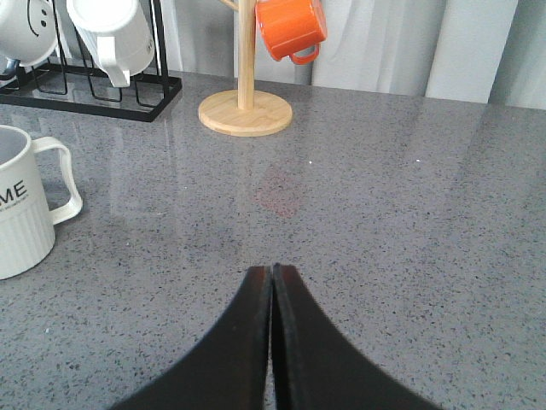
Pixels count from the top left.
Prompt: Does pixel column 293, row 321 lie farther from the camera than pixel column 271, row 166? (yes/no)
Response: No.

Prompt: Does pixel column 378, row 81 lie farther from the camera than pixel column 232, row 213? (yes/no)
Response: Yes.

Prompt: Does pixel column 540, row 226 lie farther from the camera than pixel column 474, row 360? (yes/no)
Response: Yes.

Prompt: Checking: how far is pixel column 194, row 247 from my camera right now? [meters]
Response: I'd estimate 0.371 meters.

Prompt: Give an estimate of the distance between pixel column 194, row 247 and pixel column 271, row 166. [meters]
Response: I get 0.156 meters.

